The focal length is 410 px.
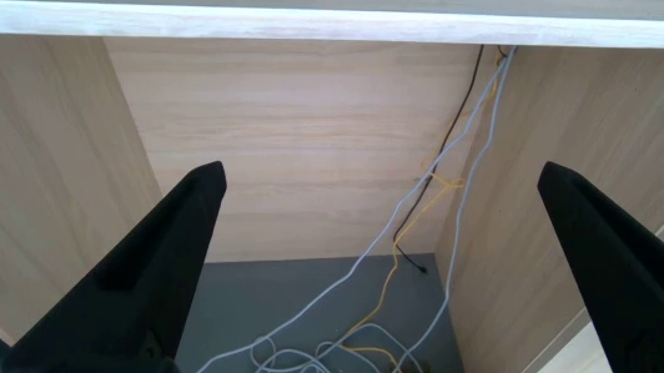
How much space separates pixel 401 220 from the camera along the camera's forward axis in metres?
1.11

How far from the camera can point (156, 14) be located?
0.22m

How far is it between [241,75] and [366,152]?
1.040ft

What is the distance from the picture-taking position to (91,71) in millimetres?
705

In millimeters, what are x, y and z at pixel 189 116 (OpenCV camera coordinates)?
(-281, -137, 857)

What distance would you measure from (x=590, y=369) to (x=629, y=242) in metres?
0.78

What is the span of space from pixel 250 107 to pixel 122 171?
0.26 meters

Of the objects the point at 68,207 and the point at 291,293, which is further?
the point at 291,293

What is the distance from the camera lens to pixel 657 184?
0.46 m

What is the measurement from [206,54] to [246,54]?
0.229 ft

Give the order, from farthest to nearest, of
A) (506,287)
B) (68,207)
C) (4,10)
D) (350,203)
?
(350,203) > (506,287) > (68,207) > (4,10)

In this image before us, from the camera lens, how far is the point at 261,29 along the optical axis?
22.9 cm

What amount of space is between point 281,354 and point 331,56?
712 millimetres

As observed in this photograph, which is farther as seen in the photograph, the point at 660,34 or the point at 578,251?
the point at 660,34

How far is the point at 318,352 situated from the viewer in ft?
3.40

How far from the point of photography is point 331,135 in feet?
2.98

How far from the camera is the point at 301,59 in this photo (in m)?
0.78

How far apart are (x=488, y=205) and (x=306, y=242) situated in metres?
0.51

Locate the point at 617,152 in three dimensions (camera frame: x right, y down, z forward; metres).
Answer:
(0.368, -0.043, 0.522)

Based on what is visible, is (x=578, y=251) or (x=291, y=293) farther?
(x=291, y=293)

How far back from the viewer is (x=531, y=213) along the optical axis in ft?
2.35

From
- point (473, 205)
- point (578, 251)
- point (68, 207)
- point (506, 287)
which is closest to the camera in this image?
point (578, 251)

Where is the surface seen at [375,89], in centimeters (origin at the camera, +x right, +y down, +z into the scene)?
(8.8, -19.1, 83.5)
